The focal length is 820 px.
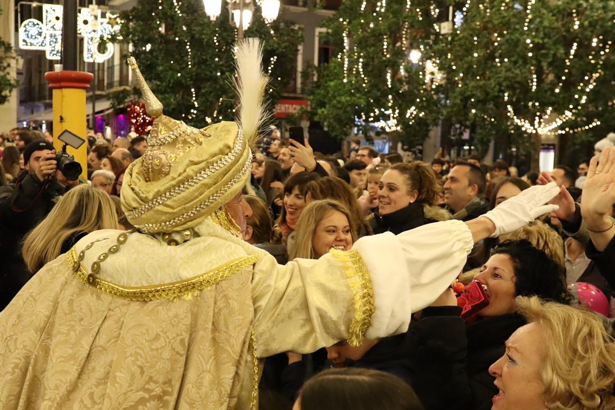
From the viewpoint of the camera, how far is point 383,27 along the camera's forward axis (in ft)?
63.8

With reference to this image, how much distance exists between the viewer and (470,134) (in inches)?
791

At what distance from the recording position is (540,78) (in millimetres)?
16132

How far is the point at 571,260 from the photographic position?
19.4 ft

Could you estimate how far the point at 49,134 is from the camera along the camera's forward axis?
18.1 metres

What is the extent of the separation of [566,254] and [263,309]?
4.11 m

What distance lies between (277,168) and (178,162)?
21.3ft

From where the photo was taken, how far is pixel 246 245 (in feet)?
8.24

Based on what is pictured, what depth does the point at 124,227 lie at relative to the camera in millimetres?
4742

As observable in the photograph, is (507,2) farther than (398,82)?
No

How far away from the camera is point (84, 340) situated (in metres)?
2.38

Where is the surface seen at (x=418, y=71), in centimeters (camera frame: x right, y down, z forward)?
(265, -319, 1974)

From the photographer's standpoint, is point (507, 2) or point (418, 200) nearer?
point (418, 200)

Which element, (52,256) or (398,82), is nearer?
(52,256)

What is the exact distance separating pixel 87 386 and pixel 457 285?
179 cm

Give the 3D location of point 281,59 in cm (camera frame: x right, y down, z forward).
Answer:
(-71, -396, 2227)

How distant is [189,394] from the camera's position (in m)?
2.26

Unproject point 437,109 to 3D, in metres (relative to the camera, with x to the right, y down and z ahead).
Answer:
(3.01, -2.22, 19.12)

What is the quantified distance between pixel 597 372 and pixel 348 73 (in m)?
18.5

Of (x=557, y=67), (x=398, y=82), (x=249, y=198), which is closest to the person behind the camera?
(x=249, y=198)

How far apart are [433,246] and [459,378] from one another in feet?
2.04

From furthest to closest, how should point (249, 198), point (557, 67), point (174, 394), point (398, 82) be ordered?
point (398, 82), point (557, 67), point (249, 198), point (174, 394)

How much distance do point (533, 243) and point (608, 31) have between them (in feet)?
42.0
